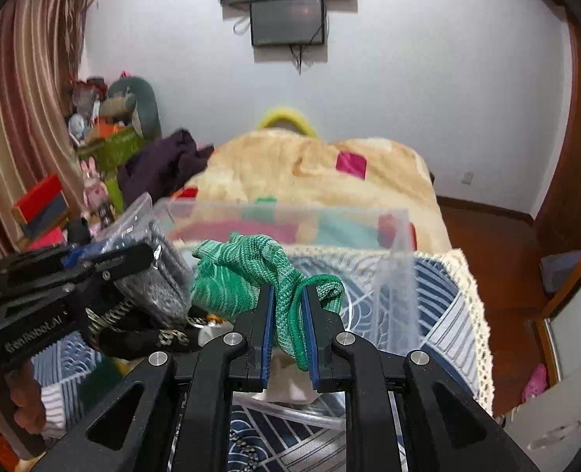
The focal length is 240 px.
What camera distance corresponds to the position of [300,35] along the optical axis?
93.0 centimetres

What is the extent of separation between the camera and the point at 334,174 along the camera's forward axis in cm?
58.8

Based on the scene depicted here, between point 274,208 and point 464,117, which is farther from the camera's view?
point 464,117

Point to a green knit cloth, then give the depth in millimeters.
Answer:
(249, 272), 127 millimeters

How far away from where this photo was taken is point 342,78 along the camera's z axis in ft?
3.656

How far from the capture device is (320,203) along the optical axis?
0.509 meters

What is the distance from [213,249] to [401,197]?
0.552m

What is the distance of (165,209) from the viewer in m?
0.245

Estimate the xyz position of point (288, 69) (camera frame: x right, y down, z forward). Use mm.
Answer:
(-8, -937, 1127)

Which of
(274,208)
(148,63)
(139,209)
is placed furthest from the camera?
(148,63)

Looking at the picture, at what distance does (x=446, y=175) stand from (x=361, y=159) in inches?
45.18

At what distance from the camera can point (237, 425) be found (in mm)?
137

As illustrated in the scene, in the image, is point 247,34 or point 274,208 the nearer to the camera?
point 274,208

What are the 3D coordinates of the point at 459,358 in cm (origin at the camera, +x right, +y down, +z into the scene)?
(13.6, 9.8, 14.1)

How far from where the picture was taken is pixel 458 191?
4.613ft

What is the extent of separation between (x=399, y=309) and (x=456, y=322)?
75mm

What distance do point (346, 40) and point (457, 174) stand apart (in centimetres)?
111.2

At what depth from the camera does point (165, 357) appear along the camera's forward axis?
63 millimetres
